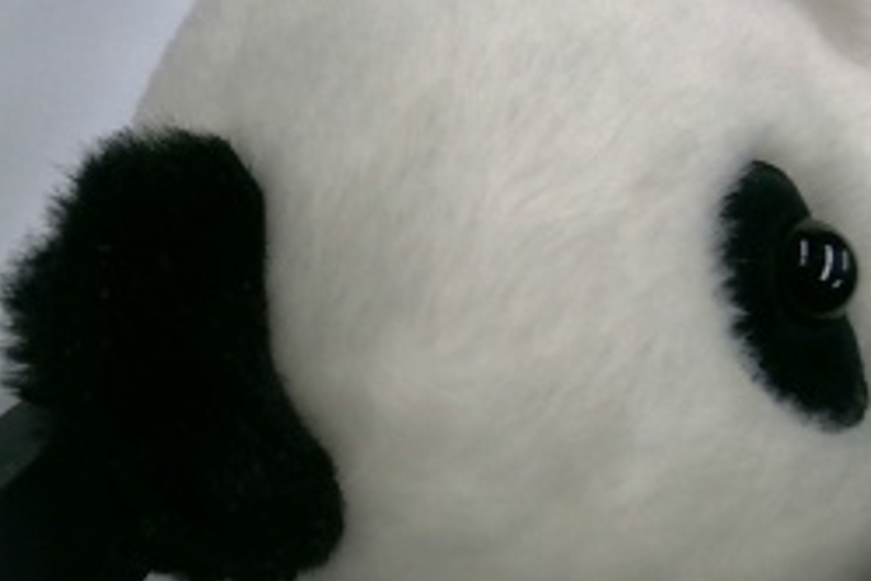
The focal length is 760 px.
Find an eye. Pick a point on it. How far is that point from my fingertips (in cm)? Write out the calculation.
Where the fingertips would meet: pixel (540, 369), depth ≈ 11.2 cm
Eye: pixel (788, 264), depth ≈ 7.0 cm
Forward = object depth - fingertip depth = 7.0 - 11.2 = -4.2 cm
Right of the fingertips ≈ 1.9 cm
Down from the fingertips ≈ -1.2 cm
Total distance = √(forward² + right² + down²) = √((-4.2)² + 1.9² + (-1.2)²) = 4.8 cm
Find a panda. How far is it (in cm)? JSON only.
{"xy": [519, 281], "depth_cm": 6.9}
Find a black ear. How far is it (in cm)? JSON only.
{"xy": [134, 292], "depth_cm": 5.9}
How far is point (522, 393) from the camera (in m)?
0.069
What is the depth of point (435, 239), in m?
0.069
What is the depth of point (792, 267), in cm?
7.0
